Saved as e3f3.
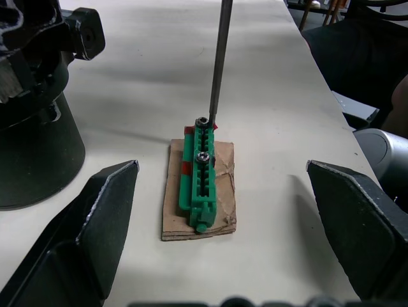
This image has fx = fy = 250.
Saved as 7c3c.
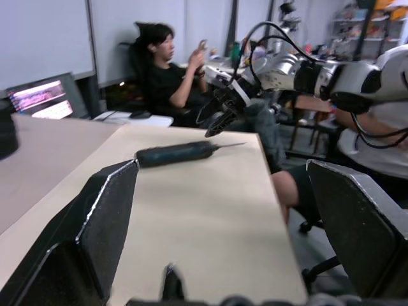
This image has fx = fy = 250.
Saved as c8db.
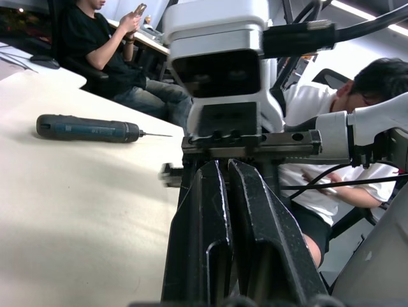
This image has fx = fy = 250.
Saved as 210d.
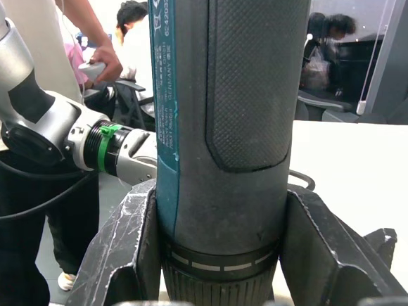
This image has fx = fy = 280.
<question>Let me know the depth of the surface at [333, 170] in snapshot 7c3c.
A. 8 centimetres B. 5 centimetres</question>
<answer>A</answer>
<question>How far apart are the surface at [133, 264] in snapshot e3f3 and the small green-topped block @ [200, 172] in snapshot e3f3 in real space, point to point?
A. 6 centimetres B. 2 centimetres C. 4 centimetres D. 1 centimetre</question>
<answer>C</answer>
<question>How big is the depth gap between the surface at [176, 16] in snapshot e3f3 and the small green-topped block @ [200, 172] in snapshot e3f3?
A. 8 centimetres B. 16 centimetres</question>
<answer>B</answer>
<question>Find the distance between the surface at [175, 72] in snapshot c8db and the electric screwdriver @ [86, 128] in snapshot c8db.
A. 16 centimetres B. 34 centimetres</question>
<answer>B</answer>
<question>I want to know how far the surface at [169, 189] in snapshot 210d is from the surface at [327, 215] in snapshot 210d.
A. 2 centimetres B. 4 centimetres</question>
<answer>B</answer>
